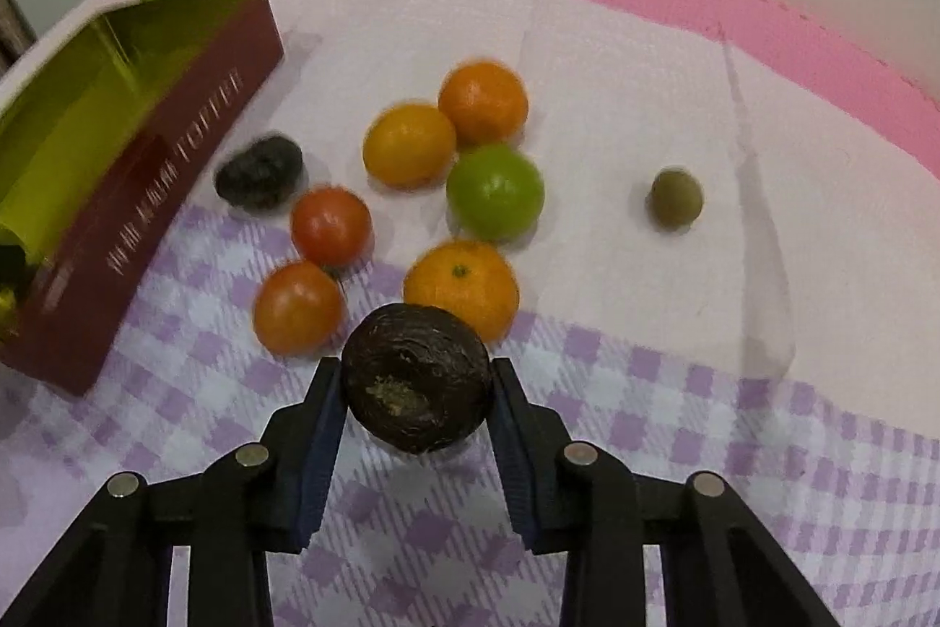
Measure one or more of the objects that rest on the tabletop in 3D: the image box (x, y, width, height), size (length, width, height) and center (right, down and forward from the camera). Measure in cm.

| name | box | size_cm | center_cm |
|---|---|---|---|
| red tomato | [253, 261, 91, 94] | [3.0, 2.5, 2.7] | [-5.5, 0.3, 14.3] |
| small olive green fruit | [647, 168, 57, 63] | [2.2, 1.9, 2.0] | [8.7, -4.3, 17.1] |

